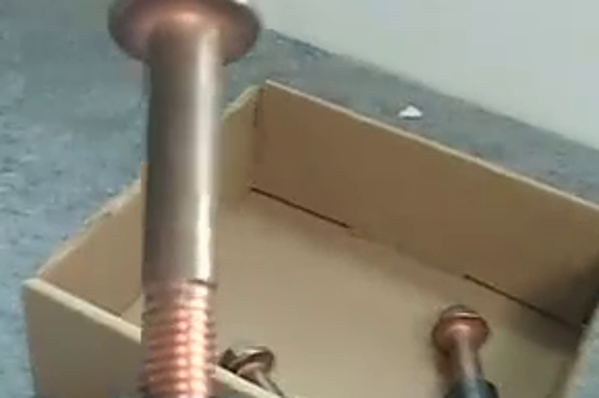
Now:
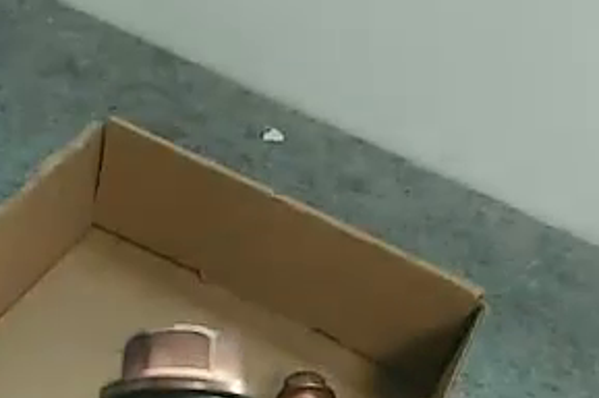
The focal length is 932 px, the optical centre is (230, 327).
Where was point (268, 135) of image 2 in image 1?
[407, 114]
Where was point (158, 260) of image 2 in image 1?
[311, 218]
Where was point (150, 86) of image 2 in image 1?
[293, 75]
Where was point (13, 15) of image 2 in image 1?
hidden
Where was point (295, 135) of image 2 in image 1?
[433, 113]
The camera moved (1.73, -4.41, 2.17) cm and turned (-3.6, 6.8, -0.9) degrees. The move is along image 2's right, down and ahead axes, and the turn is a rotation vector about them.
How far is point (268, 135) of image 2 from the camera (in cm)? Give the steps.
Same point in image 1: (407, 114)
Lens distortion: small
With the camera's turn undone = (407, 114) rotated by (3.6, -6.8, 0.9) degrees = (300, 57)
Disparity in y = 57 - 135 = -78 px
Pixels from centre = 57 - 327 = -270 px
Depth = (focal length * move down - pixels from centre * move ahead) / disparity = (932 * (-4.41) - (-270) * 2.17) / (-78) = (-4110.12 - (-585.9)) / (-78) = -3524.22 / (-78) = 45.2 cm
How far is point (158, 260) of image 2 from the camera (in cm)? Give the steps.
Same point in image 1: (311, 218)
Lens distortion: small
With the camera's turn undone = (311, 218) rotated by (3.6, -6.8, 0.9) degrees = (203, 159)
Disparity in y = 159 - 260 = -101 px
Pixels from centre = 159 - 327 = -168 px
Depth = (focal length * move down - pixels from centre * move ahead) / disparity = (932 * (-4.41) - (-168) * 2.17) / (-101) = (-4110.12 - (-364.56)) / (-101) = -3745.56 / (-101) = 37.1 cm
